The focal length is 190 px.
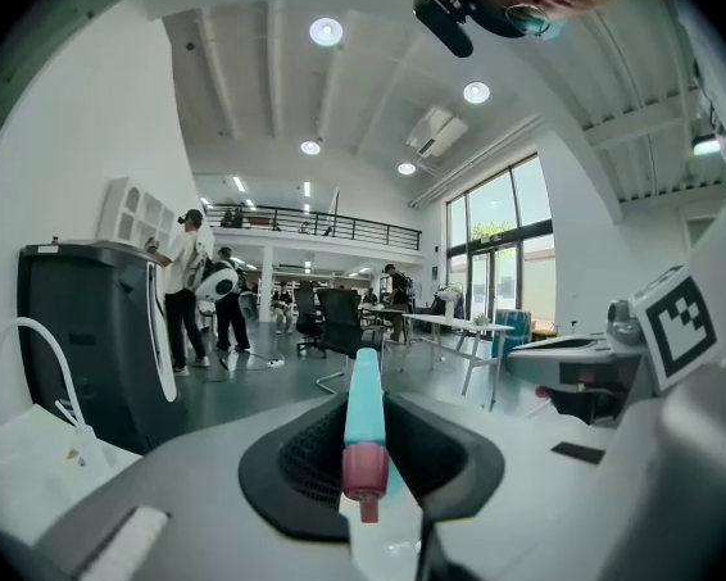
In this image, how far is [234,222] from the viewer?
5.214m

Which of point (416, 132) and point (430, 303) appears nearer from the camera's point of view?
point (416, 132)

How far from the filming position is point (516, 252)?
366.5 cm

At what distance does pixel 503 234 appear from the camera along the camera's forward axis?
3.901 meters

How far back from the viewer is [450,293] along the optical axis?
1.619 meters

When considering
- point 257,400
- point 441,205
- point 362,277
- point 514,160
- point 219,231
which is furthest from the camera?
point 362,277

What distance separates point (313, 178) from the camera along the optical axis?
5866mm

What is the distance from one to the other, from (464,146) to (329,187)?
4.596 meters

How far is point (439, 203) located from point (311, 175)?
4.265m

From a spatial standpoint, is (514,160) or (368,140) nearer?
(514,160)

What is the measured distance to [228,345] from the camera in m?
2.462

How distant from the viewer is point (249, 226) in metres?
5.421

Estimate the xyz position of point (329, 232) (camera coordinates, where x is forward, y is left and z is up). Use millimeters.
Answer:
(6201, 1114, 1907)

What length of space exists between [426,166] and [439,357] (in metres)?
5.334

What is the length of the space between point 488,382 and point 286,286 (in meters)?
4.037

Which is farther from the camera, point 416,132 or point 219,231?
point 219,231

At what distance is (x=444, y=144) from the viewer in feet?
13.558

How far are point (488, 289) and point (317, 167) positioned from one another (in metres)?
6.282

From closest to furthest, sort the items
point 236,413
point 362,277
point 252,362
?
point 236,413, point 252,362, point 362,277

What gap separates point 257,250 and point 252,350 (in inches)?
158.57

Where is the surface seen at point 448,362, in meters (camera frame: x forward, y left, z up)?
(2.656, -1.283, -1.073)

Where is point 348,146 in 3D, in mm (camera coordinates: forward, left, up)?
(5416, 467, 4604)

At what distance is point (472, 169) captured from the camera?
167.84 inches
